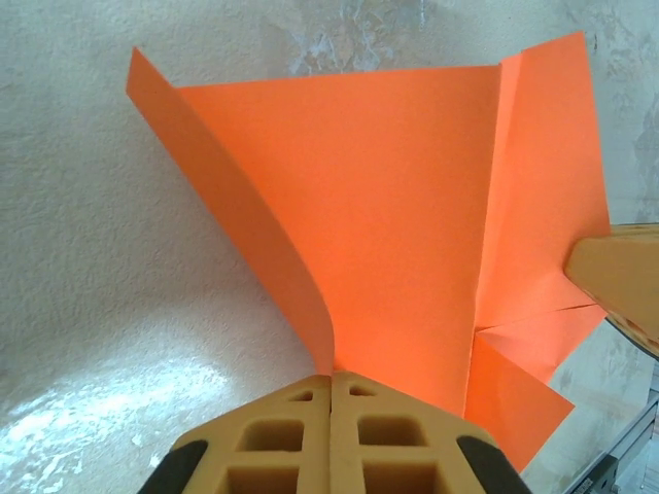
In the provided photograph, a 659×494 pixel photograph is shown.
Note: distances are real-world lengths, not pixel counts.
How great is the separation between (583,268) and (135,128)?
15.4 cm

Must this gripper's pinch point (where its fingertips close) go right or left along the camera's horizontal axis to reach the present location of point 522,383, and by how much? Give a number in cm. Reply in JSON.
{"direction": "right", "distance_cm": 7.2}

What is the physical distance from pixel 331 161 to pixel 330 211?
13 mm

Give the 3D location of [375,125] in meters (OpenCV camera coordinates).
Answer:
(0.013, -0.032, 0.107)

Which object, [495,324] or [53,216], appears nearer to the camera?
[53,216]

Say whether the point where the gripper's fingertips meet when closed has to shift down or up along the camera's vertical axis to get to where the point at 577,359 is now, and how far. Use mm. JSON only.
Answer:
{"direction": "down", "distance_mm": 65}

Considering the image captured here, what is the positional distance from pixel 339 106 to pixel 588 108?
96 mm

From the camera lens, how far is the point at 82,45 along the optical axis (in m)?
0.092

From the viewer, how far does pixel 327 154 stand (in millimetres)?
105

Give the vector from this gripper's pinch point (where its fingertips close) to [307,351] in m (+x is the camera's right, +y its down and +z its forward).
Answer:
(-0.007, 0.005, 0.054)

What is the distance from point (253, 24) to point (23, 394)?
11.5 cm

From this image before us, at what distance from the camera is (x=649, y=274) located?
0.434ft

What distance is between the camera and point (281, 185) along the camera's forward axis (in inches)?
4.07

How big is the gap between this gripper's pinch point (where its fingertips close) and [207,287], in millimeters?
50

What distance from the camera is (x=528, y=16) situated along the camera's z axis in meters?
0.210

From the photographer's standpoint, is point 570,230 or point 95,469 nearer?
point 95,469

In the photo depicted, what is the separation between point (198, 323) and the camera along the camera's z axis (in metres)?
0.121

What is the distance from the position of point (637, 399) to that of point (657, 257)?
0.520m

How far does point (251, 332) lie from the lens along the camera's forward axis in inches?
5.23

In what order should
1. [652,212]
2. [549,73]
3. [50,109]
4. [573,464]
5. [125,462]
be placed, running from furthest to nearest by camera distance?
[652,212]
[573,464]
[549,73]
[125,462]
[50,109]

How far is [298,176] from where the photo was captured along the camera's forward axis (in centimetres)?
10.4

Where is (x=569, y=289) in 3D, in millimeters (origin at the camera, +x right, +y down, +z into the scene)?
(94, 17, 153)

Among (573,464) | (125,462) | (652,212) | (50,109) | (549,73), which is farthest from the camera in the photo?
(652,212)

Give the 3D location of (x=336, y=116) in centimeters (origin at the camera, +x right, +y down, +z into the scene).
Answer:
(0.3, -3.3, 10.4)

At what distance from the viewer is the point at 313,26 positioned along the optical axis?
0.130m

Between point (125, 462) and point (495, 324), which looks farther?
point (495, 324)

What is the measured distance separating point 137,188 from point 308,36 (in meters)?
0.073
